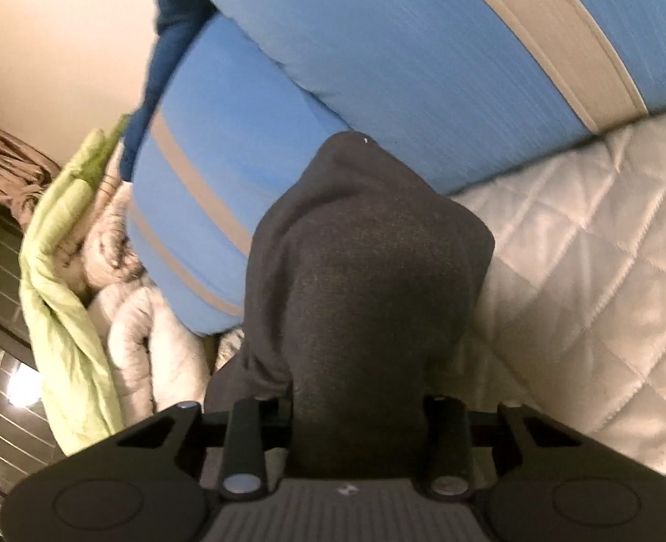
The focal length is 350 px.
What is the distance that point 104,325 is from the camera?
0.656 meters

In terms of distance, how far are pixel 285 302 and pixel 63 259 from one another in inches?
33.10

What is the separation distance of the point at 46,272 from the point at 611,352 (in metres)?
0.877

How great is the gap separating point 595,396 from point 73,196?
3.137 ft

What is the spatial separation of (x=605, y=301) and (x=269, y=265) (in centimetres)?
15.6

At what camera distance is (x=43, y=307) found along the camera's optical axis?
556 mm

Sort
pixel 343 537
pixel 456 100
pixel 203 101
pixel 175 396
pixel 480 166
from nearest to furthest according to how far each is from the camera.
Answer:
pixel 343 537, pixel 456 100, pixel 480 166, pixel 203 101, pixel 175 396

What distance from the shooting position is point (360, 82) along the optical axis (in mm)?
239

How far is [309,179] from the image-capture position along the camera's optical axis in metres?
0.120

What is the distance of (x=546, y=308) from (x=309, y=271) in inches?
5.74

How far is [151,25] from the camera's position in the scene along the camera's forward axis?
22.82 inches

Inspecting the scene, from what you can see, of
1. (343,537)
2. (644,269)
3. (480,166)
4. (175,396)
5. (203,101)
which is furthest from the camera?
(175,396)

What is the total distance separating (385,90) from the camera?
233mm

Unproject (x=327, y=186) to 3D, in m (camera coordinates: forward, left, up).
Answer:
(0.113, 0.002, 0.027)

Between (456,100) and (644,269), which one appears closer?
(644,269)

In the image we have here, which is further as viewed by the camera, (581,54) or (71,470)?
(581,54)

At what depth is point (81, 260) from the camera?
2.320 ft

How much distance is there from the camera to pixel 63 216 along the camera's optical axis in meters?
0.647

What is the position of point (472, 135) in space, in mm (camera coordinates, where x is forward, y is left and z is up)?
(224, -96, 96)

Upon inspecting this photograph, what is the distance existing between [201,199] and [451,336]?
40.0cm

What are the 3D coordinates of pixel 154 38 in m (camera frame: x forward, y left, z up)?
(0.610, 0.410, 0.539)

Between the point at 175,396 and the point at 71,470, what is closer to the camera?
the point at 71,470

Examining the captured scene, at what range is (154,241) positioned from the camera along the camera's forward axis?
1.859 ft
